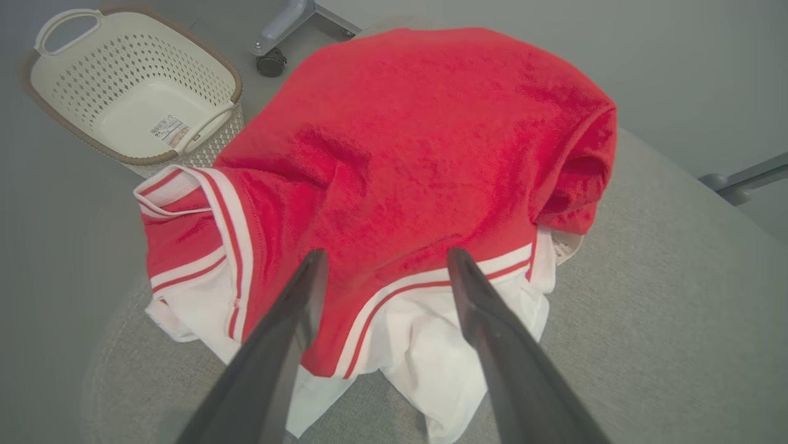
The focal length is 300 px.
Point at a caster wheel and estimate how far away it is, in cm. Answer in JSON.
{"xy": [271, 62], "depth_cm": 65.5}
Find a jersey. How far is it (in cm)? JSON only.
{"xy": [399, 153], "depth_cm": 14.7}
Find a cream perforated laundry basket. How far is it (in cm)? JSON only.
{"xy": [87, 81], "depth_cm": 51.1}
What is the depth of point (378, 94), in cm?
15.5
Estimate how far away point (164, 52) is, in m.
0.559
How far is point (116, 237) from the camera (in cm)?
52.0
